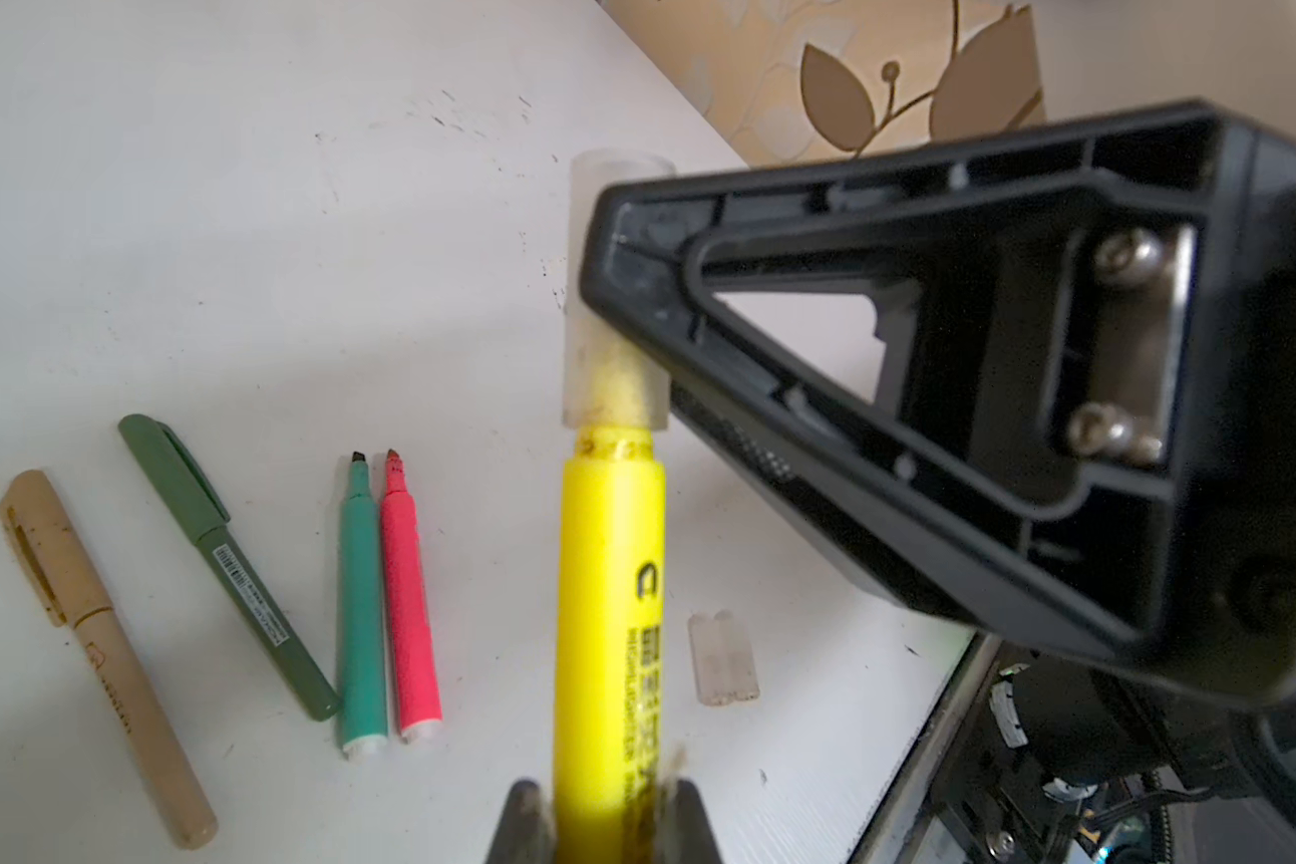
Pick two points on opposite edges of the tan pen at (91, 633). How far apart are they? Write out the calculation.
Actual size: about 13.5 cm
Endpoints: (14, 480), (200, 846)
Size in pixels = sqrt((200 - 14)^2 + (846 - 480)^2) = 411 px
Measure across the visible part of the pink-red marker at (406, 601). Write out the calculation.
Actual size: about 11.7 cm
Endpoints: (390, 451), (422, 737)
Size in pixels = sqrt((422 - 390)^2 + (737 - 451)^2) = 288 px
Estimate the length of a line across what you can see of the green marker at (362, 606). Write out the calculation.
Actual size: about 11.7 cm
Endpoints: (362, 454), (363, 755)
Size in pixels = sqrt((363 - 362)^2 + (755 - 454)^2) = 301 px
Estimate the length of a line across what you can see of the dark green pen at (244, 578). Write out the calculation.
Actual size: about 13.6 cm
Endpoints: (135, 414), (333, 712)
Size in pixels = sqrt((333 - 135)^2 + (712 - 414)^2) = 358 px
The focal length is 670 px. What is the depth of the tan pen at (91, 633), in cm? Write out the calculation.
Distance = focal length * actual size / size in pixels = 670 * 13.5 / 411 = 22.0 cm
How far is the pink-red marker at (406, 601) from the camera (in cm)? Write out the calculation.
Distance = focal length * actual size / size in pixels = 670 * 11.7 / 288 = 27.2 cm
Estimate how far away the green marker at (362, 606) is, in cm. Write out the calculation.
Distance = focal length * actual size / size in pixels = 670 * 11.7 / 301 = 26.0 cm
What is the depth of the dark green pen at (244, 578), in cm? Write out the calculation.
Distance = focal length * actual size / size in pixels = 670 * 13.6 / 358 = 25.5 cm
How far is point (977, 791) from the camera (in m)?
0.35
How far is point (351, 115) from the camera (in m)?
0.44
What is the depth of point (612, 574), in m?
0.08
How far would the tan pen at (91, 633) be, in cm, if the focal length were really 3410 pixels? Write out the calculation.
Distance = focal length * actual size / size in pixels = 3410 * 13.5 / 411 = 112.0 cm
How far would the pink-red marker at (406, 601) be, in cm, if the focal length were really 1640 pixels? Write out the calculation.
Distance = focal length * actual size / size in pixels = 1640 * 11.7 / 288 = 66.6 cm
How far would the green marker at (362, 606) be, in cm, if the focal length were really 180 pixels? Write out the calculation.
Distance = focal length * actual size / size in pixels = 180 * 11.7 / 301 = 7.0 cm
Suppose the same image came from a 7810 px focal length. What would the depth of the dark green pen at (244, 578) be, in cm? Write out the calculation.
Distance = focal length * actual size / size in pixels = 7810 * 13.6 / 358 = 296.7 cm
